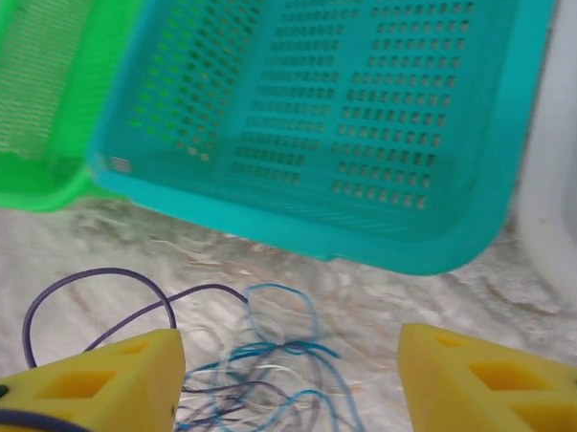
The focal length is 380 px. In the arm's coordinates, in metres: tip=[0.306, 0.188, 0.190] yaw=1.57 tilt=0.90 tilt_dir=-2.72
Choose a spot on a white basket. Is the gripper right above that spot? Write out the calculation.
White basket: pixel (556, 183)
Where the gripper would land: (413, 340)
Error right in the picture: about 0.075 m
Error up in the picture: about 0.052 m
Picture right, in the arm's axes = (cos(yaw), sin(yaw)) = (cos(1.57), sin(1.57)) = (0.001, 1.000)
Picture up, in the arm's axes = (-sin(yaw), cos(yaw)) = (-1.000, 0.001)
Move = error right * picture right + error up * picture up = 0.075 * (0.001, 1.000) + 0.052 * (-1.000, 0.001) = (-0.052, 0.075) m
New position = tip + move = (0.306, 0.188) + (-0.052, 0.075) = (0.254, 0.263) m
Distance to move = sqrt((-0.052)^2 + 0.075^2) = 0.091 m
Lined up (within 0.02 m)? 0.091 >= 0.02, so no
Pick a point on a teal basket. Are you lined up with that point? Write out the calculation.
Teal basket: pixel (324, 116)
Where the gripper would land: (413, 340)
Error right in the picture: about -0.046 m
Error up in the picture: about 0.173 m
Picture right, in the arm's axes = (cos(yaw), sin(yaw)) = (cos(1.57), sin(1.57)) = (0.001, 1.000)
Picture up, in the arm's axes = (-sin(yaw), cos(yaw)) = (-1.000, 0.001)
Move = error right * picture right + error up * picture up = -0.046 * (0.001, 1.000) + 0.173 * (-1.000, 0.001) = (-0.173, -0.046) m
New position = tip + move = (0.306, 0.188) + (-0.173, -0.046) = (0.133, 0.142) m
Distance to move = sqrt((-0.173)^2 + (-0.046)^2) = 0.179 m
Lined up (within 0.02 m)? 0.179 >= 0.02, so no
